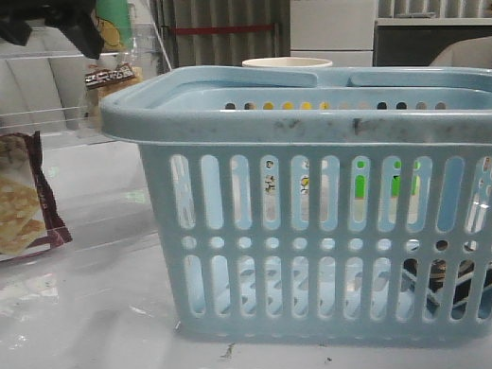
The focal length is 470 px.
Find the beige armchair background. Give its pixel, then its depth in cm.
(488, 53), 162.8 cm
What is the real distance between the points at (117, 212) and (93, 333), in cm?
26.7
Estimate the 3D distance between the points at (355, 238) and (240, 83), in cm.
24.0
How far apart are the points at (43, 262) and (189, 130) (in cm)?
30.9
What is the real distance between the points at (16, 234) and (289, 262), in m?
0.311
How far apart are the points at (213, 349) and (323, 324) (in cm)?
8.7
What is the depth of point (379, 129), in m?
0.260
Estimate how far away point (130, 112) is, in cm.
26.9
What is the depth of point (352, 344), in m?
0.362
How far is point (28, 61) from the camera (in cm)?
152.0
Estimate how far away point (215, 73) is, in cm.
46.2
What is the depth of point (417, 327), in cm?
34.7
